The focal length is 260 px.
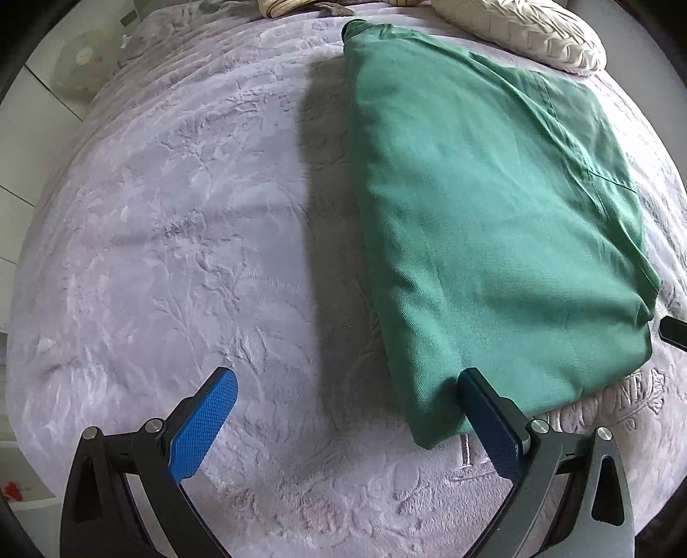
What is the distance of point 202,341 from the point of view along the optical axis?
0.17 m

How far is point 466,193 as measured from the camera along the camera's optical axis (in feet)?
0.43

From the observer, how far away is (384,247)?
0.13m

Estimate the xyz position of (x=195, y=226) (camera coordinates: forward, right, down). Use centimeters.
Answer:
(19.1, -12.5, -5.3)

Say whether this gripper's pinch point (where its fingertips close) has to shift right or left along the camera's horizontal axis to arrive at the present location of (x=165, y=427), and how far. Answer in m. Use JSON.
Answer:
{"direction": "left", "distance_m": 0.058}

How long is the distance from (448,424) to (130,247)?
0.971 feet

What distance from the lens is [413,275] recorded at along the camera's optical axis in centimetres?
12.0

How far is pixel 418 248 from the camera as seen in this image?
0.12 metres

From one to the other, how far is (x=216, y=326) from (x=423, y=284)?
13.7cm

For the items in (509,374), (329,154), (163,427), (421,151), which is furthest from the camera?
(329,154)

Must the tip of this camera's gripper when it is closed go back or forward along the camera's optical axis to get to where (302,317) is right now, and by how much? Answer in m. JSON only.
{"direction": "forward", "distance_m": 0.031}

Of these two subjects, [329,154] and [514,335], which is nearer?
[514,335]

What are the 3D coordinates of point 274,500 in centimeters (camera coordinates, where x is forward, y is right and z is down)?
(12.9, -4.7, 13.8)

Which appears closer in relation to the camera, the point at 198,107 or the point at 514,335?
the point at 514,335

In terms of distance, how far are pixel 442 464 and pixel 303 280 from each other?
0.476ft

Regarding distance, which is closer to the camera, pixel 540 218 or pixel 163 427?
pixel 163 427

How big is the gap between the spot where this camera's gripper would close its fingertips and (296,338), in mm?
42

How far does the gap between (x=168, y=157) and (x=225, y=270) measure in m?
0.18

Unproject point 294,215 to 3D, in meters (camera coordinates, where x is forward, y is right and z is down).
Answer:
(0.182, -0.037, -0.053)

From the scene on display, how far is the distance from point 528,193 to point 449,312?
101mm

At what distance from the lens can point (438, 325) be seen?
11.6cm

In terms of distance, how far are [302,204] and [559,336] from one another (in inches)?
7.39

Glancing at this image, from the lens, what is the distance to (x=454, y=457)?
125 mm

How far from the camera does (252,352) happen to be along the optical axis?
159 mm

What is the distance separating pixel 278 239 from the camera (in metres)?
0.18

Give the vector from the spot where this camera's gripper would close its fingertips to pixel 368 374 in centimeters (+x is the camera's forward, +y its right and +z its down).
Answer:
(1.9, 1.3, 1.4)

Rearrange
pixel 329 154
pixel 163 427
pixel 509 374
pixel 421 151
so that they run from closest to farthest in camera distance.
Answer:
pixel 163 427, pixel 509 374, pixel 421 151, pixel 329 154
